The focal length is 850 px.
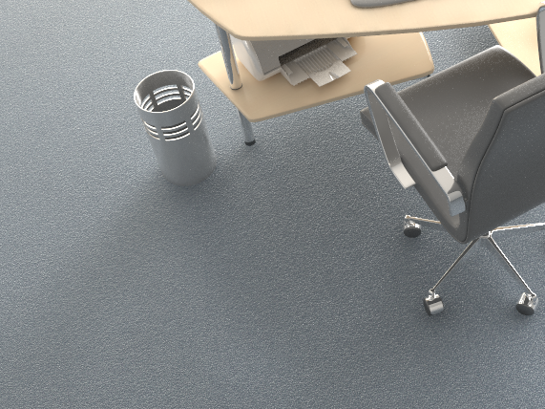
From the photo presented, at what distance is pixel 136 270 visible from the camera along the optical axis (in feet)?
9.50

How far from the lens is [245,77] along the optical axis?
9.88ft

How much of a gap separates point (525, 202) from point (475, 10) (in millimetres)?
580

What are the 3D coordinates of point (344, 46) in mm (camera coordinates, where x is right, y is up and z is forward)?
(251, 549, 2995)

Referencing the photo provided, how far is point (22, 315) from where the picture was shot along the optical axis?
9.34ft

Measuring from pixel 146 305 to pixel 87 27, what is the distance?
1.54 metres

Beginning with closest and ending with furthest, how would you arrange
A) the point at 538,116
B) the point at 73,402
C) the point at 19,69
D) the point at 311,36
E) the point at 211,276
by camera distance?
1. the point at 538,116
2. the point at 311,36
3. the point at 73,402
4. the point at 211,276
5. the point at 19,69

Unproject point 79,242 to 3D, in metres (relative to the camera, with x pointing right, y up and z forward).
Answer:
(-0.68, -0.13, 3.02)

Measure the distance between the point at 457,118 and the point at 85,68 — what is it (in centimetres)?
183

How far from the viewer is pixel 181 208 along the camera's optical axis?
3.04m

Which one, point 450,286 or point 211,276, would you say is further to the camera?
point 211,276

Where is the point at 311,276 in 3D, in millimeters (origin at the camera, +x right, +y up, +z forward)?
(129, -237, 2768)

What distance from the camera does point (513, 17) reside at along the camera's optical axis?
233cm

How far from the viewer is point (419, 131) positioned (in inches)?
81.8

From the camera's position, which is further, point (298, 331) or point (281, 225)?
point (281, 225)

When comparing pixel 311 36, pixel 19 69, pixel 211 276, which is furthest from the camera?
pixel 19 69

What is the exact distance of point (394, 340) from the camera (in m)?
2.57

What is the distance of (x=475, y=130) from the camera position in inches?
92.4

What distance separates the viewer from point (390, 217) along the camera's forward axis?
2875mm

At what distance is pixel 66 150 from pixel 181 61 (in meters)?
0.61

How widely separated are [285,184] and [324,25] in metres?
0.77

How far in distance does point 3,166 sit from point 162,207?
709 mm

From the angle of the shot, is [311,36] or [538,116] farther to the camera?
[311,36]
